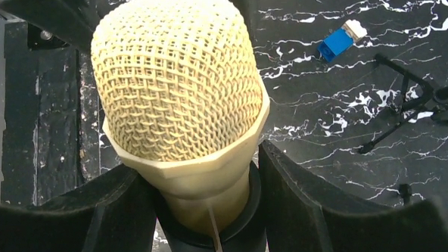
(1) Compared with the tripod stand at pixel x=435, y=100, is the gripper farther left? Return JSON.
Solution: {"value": true}
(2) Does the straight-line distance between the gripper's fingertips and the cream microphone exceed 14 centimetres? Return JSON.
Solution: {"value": false}
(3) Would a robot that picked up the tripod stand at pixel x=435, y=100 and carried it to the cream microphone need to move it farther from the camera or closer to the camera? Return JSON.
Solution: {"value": "closer"}
